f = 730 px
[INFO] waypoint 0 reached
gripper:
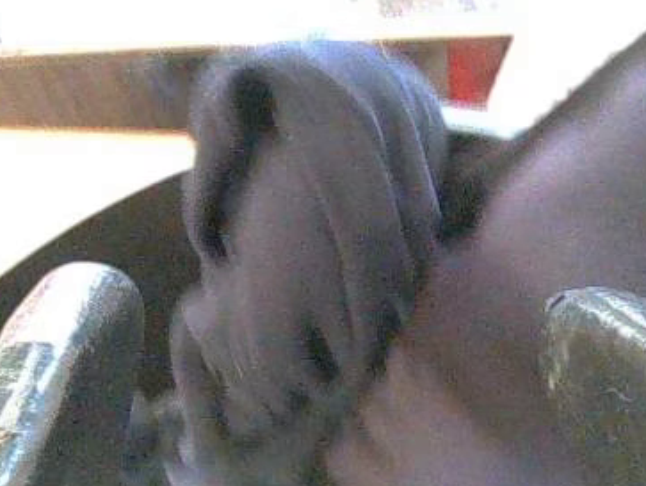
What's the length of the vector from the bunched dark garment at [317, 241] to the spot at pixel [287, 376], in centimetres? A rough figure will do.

4 cm

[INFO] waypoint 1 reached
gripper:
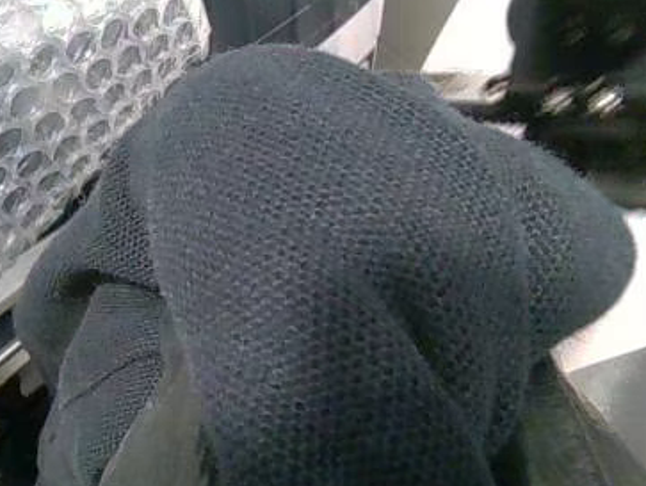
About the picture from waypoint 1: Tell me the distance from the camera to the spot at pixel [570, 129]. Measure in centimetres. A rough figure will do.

14 cm

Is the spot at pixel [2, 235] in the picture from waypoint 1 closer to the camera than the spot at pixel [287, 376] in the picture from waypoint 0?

yes

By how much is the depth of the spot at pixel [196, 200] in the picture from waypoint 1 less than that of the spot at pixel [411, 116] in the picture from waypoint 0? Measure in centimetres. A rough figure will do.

13 cm

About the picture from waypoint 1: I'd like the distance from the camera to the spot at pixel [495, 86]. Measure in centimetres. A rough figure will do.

15 cm

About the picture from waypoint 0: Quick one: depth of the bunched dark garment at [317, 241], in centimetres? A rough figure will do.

18 cm

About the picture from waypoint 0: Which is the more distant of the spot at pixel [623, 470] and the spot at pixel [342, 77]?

the spot at pixel [342, 77]

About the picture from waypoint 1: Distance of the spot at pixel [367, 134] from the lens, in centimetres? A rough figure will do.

6 cm

